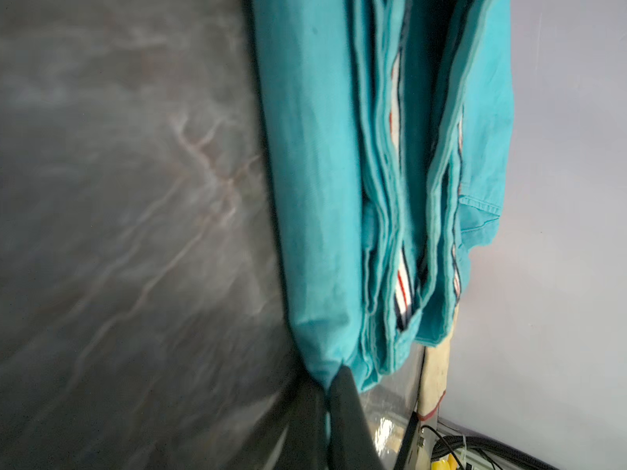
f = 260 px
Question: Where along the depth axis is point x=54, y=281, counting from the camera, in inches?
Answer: That's 1.5 inches.

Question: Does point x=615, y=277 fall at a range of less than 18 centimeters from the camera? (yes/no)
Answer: No

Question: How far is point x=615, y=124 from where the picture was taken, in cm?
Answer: Approximately 29.7 centimeters.

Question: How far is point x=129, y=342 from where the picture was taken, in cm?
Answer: Somewhere near 4.7 centimeters.

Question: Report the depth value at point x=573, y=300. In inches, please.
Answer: Maybe 14.5 inches.

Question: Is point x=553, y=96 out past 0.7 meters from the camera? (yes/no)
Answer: No

